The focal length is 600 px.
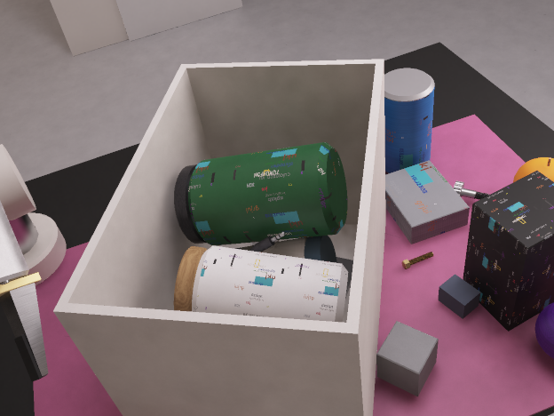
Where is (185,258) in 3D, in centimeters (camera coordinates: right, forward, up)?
(-7.5, 49.2, -4.1)

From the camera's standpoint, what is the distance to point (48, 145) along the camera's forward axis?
202.4cm

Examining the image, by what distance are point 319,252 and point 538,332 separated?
21.4 cm

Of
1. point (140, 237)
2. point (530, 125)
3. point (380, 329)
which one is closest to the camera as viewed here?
point (140, 237)

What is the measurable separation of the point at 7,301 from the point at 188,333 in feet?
0.39

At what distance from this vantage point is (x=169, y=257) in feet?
1.86

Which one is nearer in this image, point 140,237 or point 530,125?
point 140,237

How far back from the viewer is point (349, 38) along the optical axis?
7.398ft

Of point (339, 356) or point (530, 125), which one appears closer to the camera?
point (339, 356)

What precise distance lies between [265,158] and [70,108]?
1829 mm

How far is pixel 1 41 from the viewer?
8.656ft

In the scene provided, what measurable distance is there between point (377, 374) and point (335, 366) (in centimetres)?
20.1

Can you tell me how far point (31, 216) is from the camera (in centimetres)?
75.2

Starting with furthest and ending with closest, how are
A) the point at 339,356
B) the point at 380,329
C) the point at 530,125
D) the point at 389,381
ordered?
the point at 530,125
the point at 380,329
the point at 389,381
the point at 339,356

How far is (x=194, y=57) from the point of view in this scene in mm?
2311

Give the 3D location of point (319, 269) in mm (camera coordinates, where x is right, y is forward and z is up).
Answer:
(34, 482, -50)

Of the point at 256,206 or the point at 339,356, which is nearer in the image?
the point at 339,356

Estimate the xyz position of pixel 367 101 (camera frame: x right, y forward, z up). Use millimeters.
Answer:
(88, 587, 103)

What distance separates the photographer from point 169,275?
1.862 ft

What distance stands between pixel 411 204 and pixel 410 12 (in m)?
1.85

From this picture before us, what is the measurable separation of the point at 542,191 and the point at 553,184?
1.5 centimetres

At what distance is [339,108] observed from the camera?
598mm

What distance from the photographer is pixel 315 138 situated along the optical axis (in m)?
0.63
